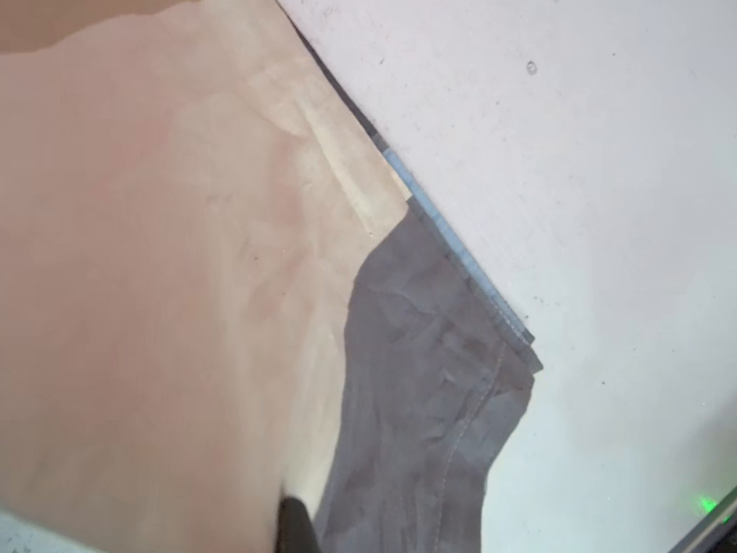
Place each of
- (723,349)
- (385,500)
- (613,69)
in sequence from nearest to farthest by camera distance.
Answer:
(385,500)
(613,69)
(723,349)

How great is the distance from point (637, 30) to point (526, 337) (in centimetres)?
14.9

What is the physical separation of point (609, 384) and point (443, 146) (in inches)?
5.86

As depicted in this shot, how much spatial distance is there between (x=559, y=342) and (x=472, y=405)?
0.06m

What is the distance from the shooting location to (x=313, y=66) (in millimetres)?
217

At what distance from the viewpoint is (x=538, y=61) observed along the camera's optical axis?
26.0 centimetres

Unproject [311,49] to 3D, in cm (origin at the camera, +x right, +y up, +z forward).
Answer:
(-2.5, 9.2, 22.1)

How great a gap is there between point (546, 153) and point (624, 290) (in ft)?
0.26

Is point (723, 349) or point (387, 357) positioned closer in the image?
point (387, 357)

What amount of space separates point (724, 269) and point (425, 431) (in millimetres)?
185

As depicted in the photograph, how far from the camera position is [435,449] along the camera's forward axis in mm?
261

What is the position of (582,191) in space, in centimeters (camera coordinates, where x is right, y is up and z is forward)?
(10.1, 4.0, 28.0)

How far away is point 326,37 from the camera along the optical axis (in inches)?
8.71

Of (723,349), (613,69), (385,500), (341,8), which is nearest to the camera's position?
(341,8)

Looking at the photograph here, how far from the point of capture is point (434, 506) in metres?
0.27

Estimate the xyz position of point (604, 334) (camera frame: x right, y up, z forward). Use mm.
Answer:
(115, -25, 299)

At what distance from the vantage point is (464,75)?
248mm

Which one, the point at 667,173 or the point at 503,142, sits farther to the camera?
the point at 667,173

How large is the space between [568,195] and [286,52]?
0.15m

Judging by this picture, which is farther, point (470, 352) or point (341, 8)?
point (470, 352)

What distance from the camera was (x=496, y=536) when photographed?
296 mm

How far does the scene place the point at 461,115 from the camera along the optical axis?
0.25 m

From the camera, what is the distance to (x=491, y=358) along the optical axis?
0.27 m
